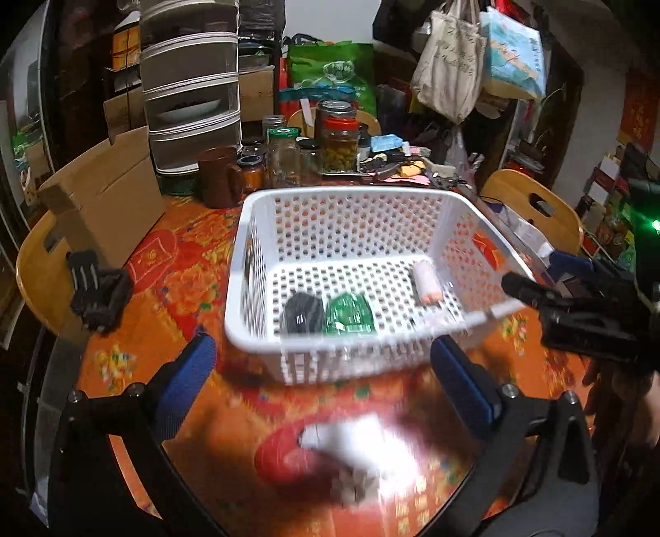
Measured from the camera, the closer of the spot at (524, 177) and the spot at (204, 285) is the spot at (204, 285).
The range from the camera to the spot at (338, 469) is 184 millimetres.
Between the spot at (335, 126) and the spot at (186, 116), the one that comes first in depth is the spot at (186, 116).
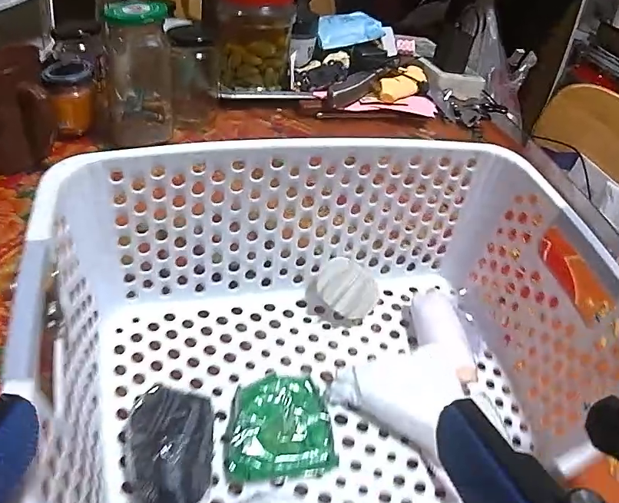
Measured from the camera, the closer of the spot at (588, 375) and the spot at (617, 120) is the spot at (588, 375).
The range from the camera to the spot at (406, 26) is 944 millimetres.
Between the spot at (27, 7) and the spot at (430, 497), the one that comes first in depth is the spot at (430, 497).
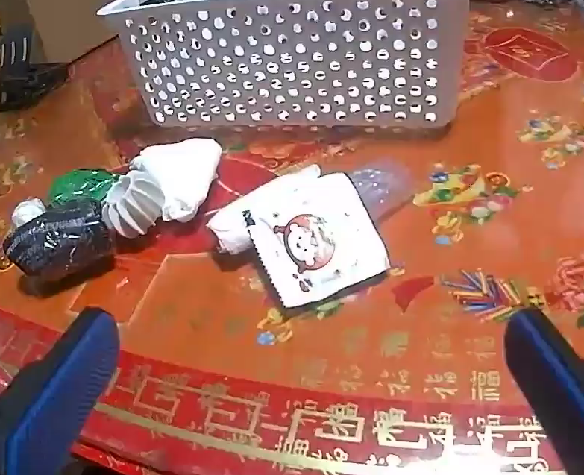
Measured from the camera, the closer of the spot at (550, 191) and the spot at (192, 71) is the spot at (550, 191).
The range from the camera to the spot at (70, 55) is 614 millimetres.
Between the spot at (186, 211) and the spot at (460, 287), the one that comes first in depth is the spot at (460, 287).
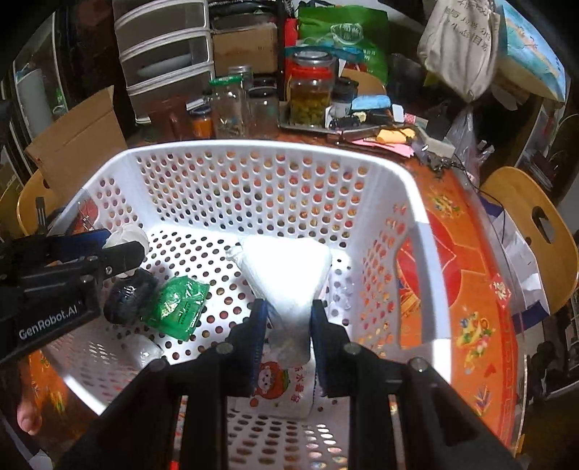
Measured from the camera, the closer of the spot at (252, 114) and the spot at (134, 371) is the spot at (134, 371).
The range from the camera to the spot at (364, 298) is 189 millimetres.
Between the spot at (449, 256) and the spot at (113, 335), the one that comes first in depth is the spot at (113, 335).
